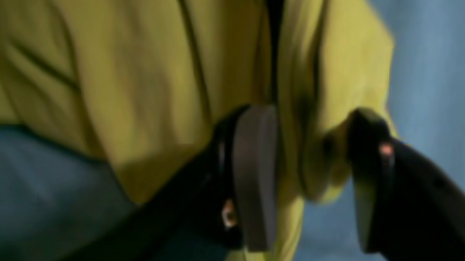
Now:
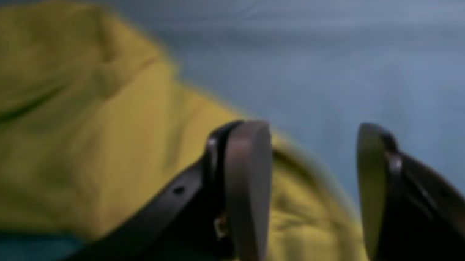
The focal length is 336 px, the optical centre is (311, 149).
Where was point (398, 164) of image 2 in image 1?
on the gripper
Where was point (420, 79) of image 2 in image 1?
[430, 14]
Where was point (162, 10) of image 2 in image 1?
out of view
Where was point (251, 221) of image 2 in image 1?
on the gripper
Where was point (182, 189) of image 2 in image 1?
on the gripper
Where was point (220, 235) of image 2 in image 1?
on the gripper
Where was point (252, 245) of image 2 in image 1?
on the gripper
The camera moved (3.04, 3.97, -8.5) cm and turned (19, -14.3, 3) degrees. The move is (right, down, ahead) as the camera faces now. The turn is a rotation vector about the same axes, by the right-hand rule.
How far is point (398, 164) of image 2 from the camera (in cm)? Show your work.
Same point in image 1: it moves with the camera, so can't triangulate
Depth ~ 8.4 cm
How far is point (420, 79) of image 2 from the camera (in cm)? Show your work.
Same point in image 1: (430, 14)
Lens distortion: small
Without the rotation = (430, 14) rotated by (-19, 14.3, -3) degrees = (516, 115)
Parallax in x = 516 - 420 = 96 px
Pixels from centre = 516 - 311 = 205 px
Depth = (focal length * move right - pixels from centre * move ahead) / parallax = (336 * 3.04 - 205 * (-8.5)) / 96 = (1021.44 - (-1742.5)) / 96 = 2763.94 / 96 = 28.8 cm
